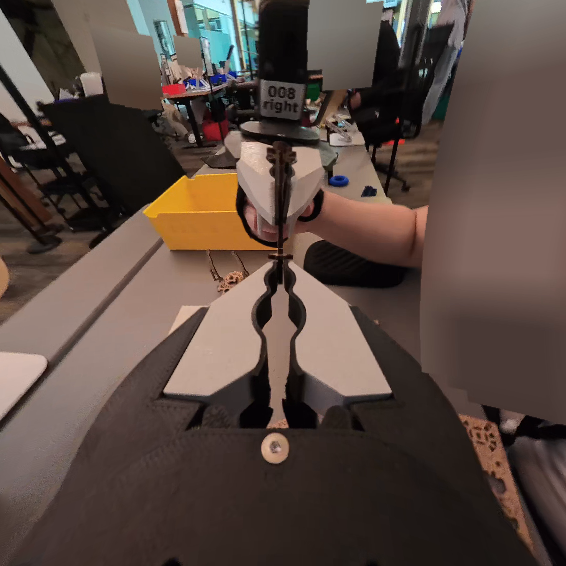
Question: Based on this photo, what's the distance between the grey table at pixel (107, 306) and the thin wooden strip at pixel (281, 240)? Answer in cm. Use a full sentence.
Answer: The straight-line distance between the grey table at pixel (107, 306) and the thin wooden strip at pixel (281, 240) is 46.5 cm.

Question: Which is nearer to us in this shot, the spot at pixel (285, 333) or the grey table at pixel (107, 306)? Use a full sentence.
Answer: The nearer to the camera, of the spot at pixel (285, 333) and the grey table at pixel (107, 306), is the spot at pixel (285, 333).

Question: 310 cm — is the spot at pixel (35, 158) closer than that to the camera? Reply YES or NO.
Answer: YES.

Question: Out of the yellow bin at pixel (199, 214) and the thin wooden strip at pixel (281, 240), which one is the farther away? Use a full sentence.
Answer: Of the yellow bin at pixel (199, 214) and the thin wooden strip at pixel (281, 240), the one with the larger depth is the yellow bin.

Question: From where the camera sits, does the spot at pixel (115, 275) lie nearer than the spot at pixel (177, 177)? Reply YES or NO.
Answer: YES.

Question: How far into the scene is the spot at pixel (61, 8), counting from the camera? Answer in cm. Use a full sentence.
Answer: From the viewpoint of this photo, the spot at pixel (61, 8) is 488.7 cm away.

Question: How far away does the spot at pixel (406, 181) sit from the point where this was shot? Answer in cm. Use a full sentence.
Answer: From the lens, the spot at pixel (406, 181) is about 241.6 cm away.

